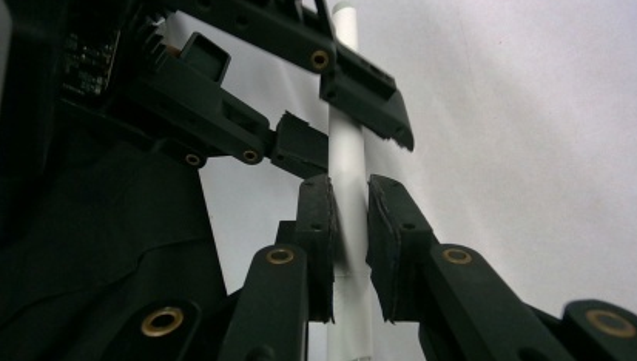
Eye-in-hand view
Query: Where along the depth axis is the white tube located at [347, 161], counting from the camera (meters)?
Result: 0.098
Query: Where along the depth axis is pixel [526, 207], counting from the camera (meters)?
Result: 0.145
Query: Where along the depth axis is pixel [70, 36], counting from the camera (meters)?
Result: 0.091
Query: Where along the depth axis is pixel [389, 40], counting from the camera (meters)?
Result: 0.186
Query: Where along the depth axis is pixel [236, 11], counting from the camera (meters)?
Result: 0.088
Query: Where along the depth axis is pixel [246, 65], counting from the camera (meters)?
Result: 0.215
